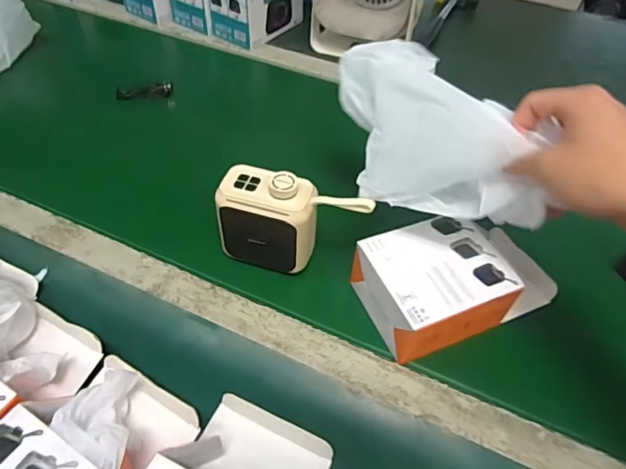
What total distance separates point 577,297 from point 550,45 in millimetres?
586

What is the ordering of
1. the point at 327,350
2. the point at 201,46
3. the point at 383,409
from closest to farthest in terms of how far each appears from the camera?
the point at 383,409 < the point at 327,350 < the point at 201,46

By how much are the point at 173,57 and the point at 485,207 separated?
694 millimetres

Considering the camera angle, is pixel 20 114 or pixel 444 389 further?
pixel 20 114

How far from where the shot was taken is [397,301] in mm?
376

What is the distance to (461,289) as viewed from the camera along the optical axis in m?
0.384

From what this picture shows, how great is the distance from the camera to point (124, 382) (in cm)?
32.7

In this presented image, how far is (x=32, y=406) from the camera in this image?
304 millimetres

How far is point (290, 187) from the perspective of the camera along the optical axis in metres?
0.405

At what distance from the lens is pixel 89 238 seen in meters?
0.479

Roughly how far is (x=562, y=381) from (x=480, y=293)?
147mm

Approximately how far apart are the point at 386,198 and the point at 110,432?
0.843ft

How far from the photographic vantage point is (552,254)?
46.0 centimetres

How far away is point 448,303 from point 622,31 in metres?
0.822

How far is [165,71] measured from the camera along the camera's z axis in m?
0.866

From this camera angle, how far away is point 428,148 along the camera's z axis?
362 mm

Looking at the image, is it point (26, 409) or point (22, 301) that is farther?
point (22, 301)

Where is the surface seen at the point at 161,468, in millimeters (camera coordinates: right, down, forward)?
(-92, 141, 280)

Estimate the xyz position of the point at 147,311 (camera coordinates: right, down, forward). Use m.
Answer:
(-0.148, 0.069, 0.415)

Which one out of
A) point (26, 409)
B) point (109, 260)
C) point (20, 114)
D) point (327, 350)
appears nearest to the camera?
point (26, 409)

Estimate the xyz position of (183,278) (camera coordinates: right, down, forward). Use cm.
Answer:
(-12.5, 4.2, 44.7)

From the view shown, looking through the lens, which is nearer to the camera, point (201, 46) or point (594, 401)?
point (594, 401)

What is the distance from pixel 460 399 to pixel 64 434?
29.1 centimetres
